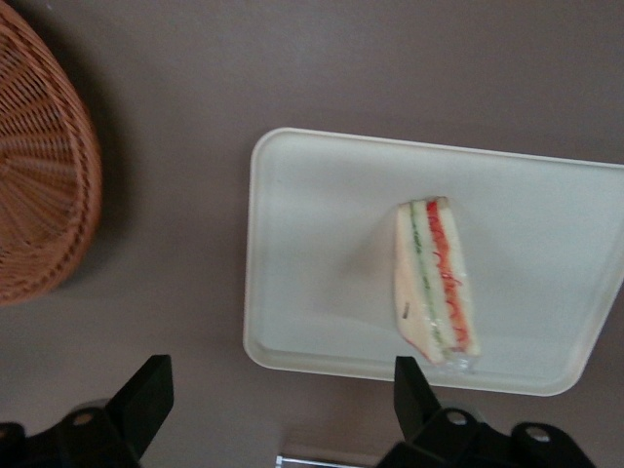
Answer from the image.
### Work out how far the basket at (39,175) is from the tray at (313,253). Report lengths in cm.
27.3 cm.

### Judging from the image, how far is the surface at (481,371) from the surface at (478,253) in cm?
15.1 cm.

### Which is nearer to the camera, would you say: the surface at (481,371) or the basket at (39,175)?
The basket at (39,175).

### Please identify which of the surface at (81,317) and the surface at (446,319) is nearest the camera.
The surface at (446,319).

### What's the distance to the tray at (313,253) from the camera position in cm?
38.9 cm.

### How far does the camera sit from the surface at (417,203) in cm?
35.9 cm.

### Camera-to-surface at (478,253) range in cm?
38.3 cm.

